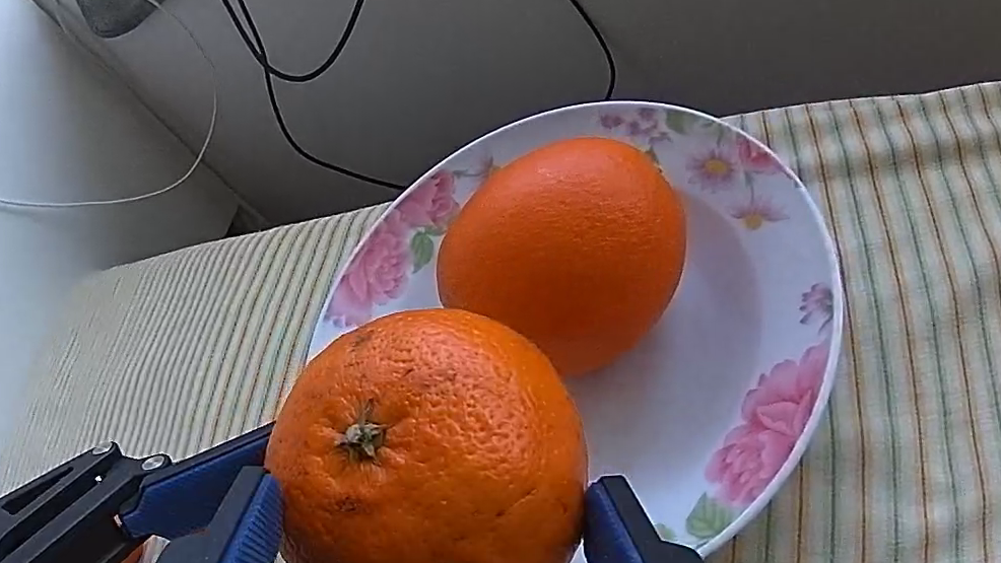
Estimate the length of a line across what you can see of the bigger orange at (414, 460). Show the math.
True span ≈ 6.4 cm
Edges: (266, 453), (586, 470)
Apparent span = √((586 - 266)² + (470 - 453)²) = 320 px
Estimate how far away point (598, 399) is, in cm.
19.2
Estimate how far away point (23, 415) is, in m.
0.425
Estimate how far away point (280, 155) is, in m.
0.588
